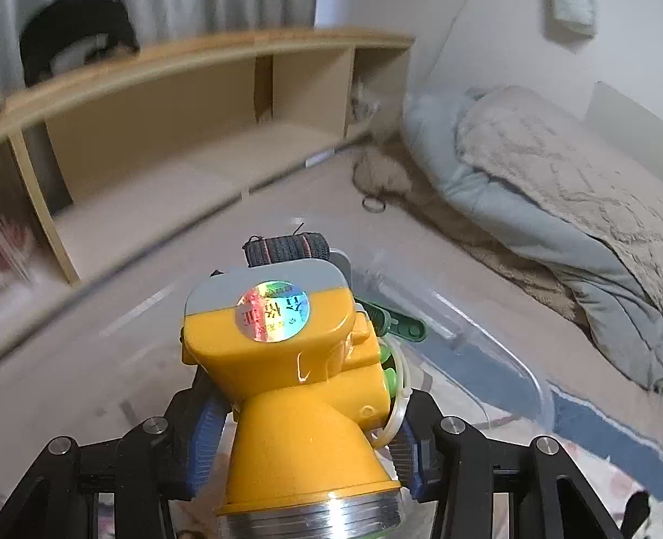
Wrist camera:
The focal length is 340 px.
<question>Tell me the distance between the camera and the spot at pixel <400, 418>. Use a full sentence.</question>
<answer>Relative to the camera, the spot at pixel <400, 418> sits at a depth of 8.5cm.</answer>
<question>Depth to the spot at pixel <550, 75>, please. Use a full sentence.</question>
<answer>The z-distance from the camera to the spot at pixel <550, 75> is 66.4cm.</answer>
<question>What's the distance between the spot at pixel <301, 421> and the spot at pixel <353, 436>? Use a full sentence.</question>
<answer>Going straight from the spot at pixel <301, 421> to the spot at pixel <353, 436> covers 1.4cm.</answer>
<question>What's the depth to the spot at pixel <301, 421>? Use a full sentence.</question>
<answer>The scene depth at the spot at pixel <301, 421> is 7.7cm.</answer>
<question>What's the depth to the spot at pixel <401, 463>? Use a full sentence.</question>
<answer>The camera sees the spot at pixel <401, 463> at a depth of 8.0cm.</answer>
